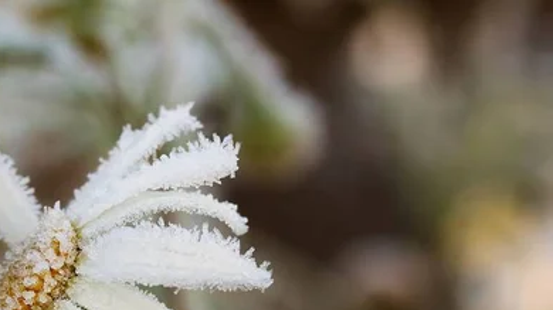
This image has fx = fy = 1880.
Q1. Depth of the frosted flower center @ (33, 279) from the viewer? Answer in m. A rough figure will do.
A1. I'd say 0.19 m.

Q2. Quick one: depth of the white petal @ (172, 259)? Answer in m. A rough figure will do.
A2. 0.18 m from the camera.

